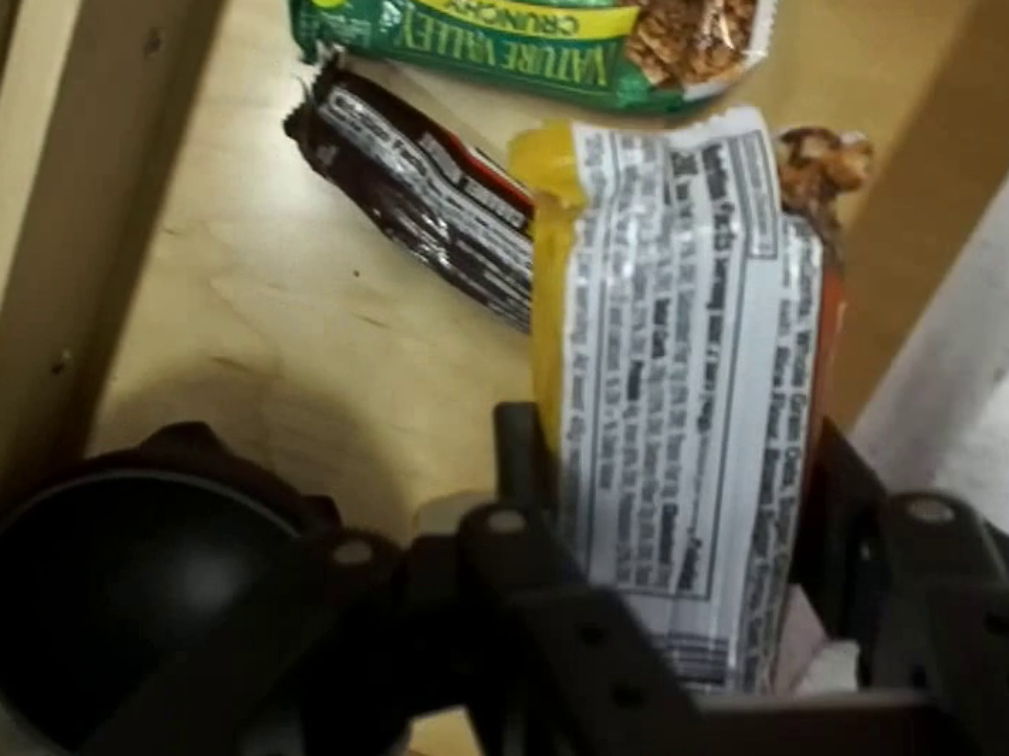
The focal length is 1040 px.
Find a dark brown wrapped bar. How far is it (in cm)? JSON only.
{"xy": [425, 204], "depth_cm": 29.8}
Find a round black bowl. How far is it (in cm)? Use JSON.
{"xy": [141, 580], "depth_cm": 36.2}
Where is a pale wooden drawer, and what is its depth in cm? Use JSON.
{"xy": [247, 297], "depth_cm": 33.9}
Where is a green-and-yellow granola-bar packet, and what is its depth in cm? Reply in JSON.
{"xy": [531, 4], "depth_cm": 27.8}
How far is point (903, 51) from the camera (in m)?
0.301
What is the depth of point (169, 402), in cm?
35.4
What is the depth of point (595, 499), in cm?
14.9
